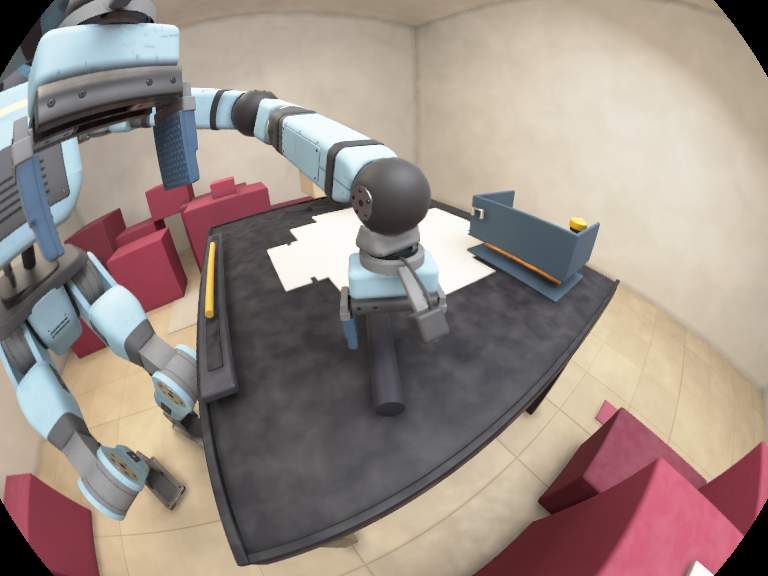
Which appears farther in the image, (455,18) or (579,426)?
(455,18)

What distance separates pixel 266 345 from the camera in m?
0.388

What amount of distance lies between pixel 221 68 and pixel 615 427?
3.492 metres

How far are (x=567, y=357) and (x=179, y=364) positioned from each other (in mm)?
772

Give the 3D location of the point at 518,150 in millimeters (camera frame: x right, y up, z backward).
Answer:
(1243, 1270, -1992)

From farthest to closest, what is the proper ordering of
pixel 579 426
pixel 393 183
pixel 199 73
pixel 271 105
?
pixel 199 73 > pixel 579 426 > pixel 271 105 > pixel 393 183

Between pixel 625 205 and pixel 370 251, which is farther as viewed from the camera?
pixel 625 205

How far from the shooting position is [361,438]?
26.5 centimetres

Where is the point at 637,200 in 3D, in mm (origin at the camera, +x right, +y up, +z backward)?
(1862, 643, -1221)

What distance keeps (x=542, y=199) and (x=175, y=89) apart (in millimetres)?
2538

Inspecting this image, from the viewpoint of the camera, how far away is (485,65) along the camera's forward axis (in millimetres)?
1805

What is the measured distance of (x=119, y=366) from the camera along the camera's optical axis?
37.90 inches

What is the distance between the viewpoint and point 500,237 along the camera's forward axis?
0.525 metres

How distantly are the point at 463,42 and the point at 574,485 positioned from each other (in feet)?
11.209

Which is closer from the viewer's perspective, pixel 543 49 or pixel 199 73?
pixel 543 49

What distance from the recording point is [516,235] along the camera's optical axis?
48.7cm

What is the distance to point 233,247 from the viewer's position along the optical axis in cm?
72.3

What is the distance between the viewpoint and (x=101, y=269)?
0.428 meters

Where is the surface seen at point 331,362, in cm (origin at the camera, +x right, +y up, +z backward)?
(-7.5, -10.6, -36.2)

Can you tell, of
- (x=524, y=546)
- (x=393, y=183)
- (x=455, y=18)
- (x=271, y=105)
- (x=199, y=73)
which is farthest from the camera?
(x=455, y=18)

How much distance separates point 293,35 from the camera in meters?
1.693

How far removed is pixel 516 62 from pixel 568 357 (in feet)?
8.542

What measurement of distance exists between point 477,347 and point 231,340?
403 mm
